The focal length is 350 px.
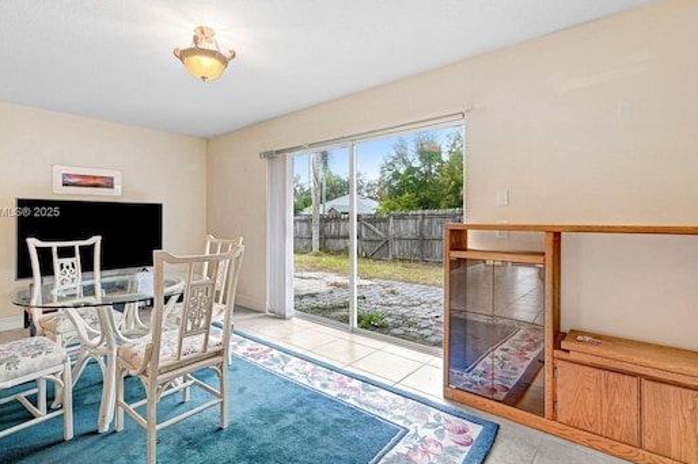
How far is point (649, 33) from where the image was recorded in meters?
2.20

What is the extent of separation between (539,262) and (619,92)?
3.83ft

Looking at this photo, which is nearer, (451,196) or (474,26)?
(474,26)

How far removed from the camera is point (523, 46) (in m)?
2.59

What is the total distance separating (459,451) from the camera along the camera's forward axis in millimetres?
1982

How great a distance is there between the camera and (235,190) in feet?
16.0

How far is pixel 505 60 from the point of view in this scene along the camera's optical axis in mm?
2673

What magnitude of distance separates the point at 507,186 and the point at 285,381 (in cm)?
219

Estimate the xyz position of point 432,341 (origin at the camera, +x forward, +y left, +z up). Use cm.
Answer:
(341, -75, -100)

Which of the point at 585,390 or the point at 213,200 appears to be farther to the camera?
the point at 213,200

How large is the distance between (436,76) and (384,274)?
6.52 ft

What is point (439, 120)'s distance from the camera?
306 cm

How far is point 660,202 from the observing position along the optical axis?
2.22 metres

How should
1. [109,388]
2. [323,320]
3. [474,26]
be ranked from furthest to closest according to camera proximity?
[323,320], [474,26], [109,388]

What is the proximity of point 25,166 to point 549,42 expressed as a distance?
5.14m

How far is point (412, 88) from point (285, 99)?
4.40ft

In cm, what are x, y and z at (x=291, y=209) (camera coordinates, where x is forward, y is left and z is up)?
(432, 73, 29)

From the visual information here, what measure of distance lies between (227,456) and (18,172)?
3.92 metres

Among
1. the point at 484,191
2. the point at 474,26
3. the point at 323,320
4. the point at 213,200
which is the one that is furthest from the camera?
the point at 213,200

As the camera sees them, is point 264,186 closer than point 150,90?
No

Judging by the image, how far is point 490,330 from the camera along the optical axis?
250cm

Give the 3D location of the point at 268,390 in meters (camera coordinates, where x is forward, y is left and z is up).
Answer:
(2.53, 0.59, -1.11)

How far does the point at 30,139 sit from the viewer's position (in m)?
3.64
